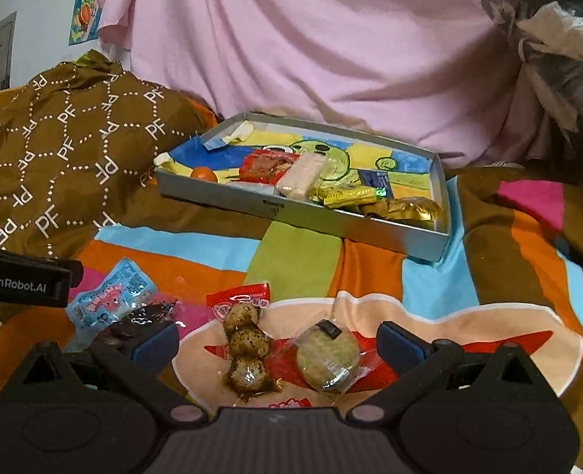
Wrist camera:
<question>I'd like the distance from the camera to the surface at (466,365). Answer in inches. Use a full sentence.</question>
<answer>The distance from the camera to the surface at (466,365) is 2.9 inches.</answer>
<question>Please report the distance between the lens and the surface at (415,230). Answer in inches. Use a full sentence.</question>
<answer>From where the picture was taken, the surface at (415,230) is about 10.8 inches away.</answer>
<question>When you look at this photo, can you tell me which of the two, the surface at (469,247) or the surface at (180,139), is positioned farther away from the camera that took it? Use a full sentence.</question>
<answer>Of the surface at (469,247) and the surface at (180,139), the more remote from the camera is the surface at (180,139).</answer>
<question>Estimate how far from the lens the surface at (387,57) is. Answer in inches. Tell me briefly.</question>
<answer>The surface at (387,57) sits 17.0 inches from the camera.</answer>
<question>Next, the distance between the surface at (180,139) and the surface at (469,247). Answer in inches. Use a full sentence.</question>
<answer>distance from the surface at (180,139) to the surface at (469,247) is roughly 16.0 inches</answer>
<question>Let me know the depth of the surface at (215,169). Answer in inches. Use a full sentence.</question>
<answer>Along the camera's viewing axis, the surface at (215,169) is 16.5 inches out.</answer>
